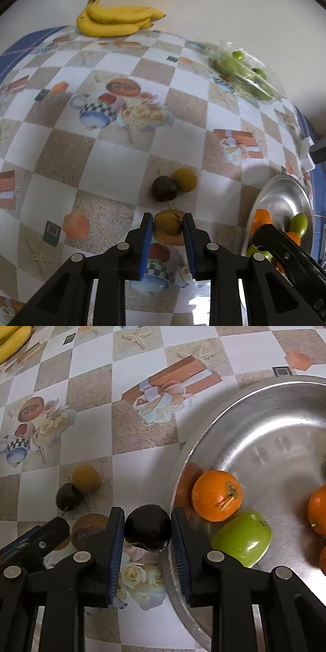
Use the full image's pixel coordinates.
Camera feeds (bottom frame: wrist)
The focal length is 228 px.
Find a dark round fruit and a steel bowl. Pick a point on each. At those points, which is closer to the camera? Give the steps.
Dark round fruit: pixel (147, 526), depth ≈ 11.6 cm
Steel bowl: pixel (276, 408), depth ≈ 16.5 cm
Compare the depths: 11.6 < 16.5
Closer to the camera: dark round fruit
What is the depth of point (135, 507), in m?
0.194
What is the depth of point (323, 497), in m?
0.119
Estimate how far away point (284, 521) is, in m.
0.149
